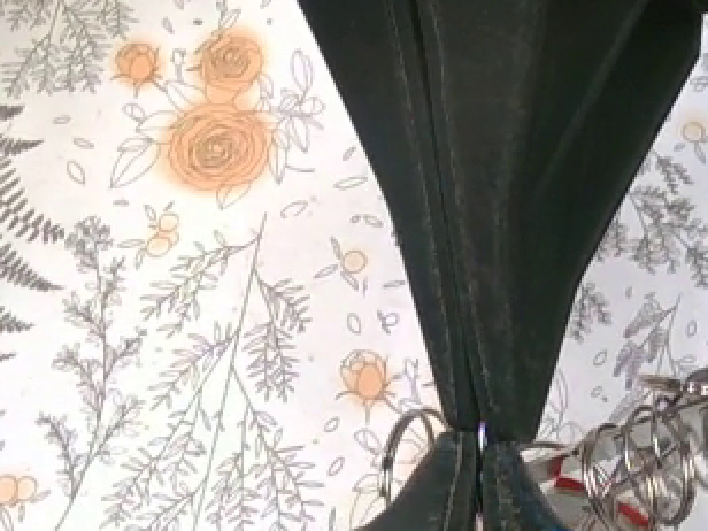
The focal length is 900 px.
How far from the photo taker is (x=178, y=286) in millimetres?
359

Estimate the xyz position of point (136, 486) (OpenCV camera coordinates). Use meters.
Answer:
(-0.076, 0.079, 0.328)

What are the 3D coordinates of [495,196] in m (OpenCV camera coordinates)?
(0.019, -0.009, 0.122)

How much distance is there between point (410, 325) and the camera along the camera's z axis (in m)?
0.341

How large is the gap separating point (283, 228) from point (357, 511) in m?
0.115

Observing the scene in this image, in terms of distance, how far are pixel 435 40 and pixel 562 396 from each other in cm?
22.8

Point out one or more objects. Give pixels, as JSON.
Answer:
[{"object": "thin silver wire keyring", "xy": [410, 435]}]

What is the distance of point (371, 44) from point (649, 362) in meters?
0.237

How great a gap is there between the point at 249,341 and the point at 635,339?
0.475 ft

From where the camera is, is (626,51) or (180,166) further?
(180,166)

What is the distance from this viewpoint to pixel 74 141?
1.288 feet

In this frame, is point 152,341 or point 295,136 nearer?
point 152,341

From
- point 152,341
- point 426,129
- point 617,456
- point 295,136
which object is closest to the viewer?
point 426,129

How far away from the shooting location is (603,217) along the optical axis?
147 mm

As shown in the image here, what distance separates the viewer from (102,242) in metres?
0.372

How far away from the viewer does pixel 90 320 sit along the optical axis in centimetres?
35.8

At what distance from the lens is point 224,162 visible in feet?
1.247

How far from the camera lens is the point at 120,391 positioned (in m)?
0.344
